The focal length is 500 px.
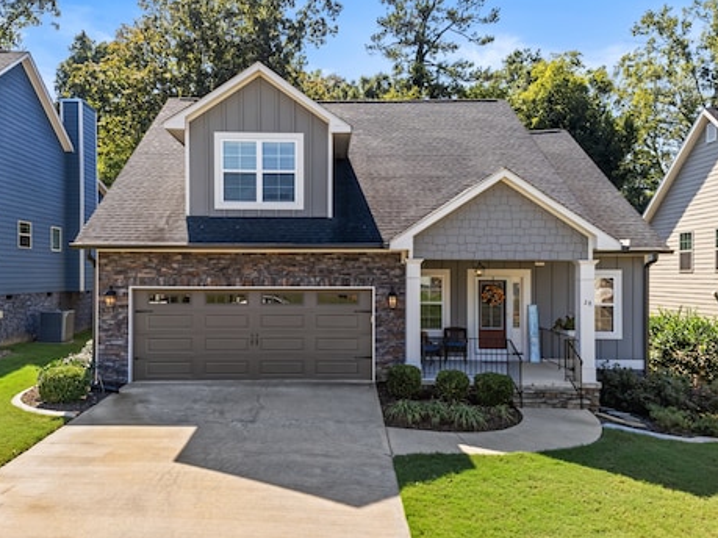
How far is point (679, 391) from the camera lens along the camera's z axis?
417 inches

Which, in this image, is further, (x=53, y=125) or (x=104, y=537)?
(x=53, y=125)

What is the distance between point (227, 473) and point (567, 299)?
8.91 m

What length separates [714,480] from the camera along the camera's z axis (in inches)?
263

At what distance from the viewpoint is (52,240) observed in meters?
17.2

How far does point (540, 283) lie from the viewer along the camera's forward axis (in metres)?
12.0

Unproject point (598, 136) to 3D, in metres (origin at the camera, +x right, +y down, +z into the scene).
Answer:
(10.82, -6.00, 23.48)

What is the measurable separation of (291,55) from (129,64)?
8.48m

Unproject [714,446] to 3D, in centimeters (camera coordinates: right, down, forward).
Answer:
(570, 286, 838)

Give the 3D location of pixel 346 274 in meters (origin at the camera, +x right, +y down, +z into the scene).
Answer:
(-0.28, 0.12, 10.48)

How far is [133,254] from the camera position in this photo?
10095 mm

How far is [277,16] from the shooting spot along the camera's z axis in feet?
85.6

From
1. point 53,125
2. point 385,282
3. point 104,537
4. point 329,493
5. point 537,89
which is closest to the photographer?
point 104,537

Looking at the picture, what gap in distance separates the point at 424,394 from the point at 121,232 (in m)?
6.86

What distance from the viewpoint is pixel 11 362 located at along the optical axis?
11.9m

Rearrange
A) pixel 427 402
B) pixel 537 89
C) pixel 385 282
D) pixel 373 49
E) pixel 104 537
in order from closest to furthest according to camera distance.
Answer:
1. pixel 104 537
2. pixel 427 402
3. pixel 385 282
4. pixel 537 89
5. pixel 373 49

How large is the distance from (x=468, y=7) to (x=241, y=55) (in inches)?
521

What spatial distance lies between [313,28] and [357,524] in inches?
1076

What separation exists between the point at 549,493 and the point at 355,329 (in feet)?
17.7

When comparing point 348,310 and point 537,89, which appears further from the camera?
point 537,89

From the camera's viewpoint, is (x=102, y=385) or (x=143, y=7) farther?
(x=143, y=7)

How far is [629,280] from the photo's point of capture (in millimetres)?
11709

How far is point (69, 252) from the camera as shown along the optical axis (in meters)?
18.3
